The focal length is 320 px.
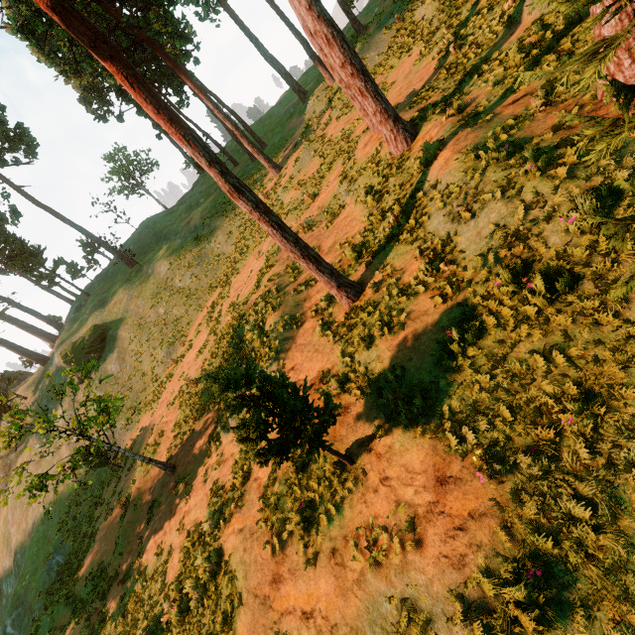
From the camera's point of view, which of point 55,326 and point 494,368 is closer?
point 494,368

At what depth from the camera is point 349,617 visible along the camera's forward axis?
520cm

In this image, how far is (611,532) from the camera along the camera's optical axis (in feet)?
12.2

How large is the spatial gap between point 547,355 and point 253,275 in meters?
16.8

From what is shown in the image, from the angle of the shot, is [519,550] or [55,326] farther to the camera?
[55,326]

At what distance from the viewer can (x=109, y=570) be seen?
15789mm

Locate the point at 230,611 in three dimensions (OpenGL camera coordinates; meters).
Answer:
(-1.93, -6.54, -7.06)

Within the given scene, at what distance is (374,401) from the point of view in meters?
7.23

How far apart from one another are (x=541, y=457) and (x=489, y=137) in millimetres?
7526

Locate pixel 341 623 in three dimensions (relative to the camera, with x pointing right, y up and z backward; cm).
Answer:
(40, -506, -525)

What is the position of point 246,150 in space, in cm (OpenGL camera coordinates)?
(-832, 1960, -3722)

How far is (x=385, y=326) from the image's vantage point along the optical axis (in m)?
7.76

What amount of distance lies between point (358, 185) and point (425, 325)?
9.77m

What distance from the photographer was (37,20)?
1994cm

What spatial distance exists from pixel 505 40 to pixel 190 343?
26.0 meters

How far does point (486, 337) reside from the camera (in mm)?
5770

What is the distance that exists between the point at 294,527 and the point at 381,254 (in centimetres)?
783

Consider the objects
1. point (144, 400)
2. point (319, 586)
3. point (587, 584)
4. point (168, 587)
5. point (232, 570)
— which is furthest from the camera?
point (144, 400)

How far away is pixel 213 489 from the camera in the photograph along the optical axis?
1155 centimetres

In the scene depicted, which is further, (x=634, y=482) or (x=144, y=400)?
(x=144, y=400)

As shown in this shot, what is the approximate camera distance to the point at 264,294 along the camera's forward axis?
14875mm

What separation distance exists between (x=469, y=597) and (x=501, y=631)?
1.37 ft

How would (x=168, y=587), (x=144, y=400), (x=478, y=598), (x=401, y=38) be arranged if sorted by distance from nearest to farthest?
1. (x=478, y=598)
2. (x=168, y=587)
3. (x=401, y=38)
4. (x=144, y=400)
